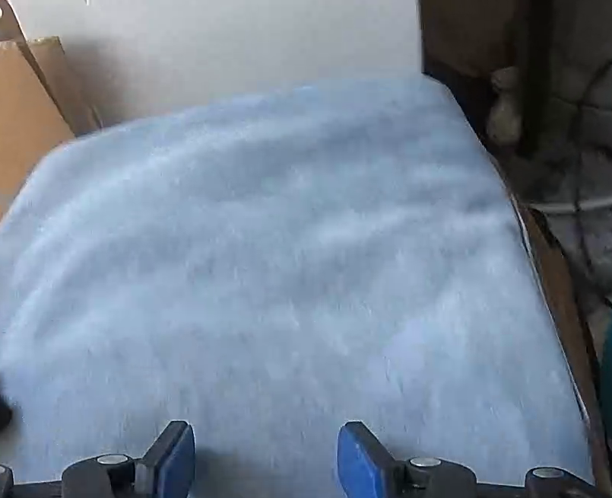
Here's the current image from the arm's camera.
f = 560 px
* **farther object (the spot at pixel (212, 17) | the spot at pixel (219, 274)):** The spot at pixel (212, 17)
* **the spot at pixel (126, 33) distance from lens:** 12.6 inches
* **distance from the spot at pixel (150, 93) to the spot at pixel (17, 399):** 9.2 inches
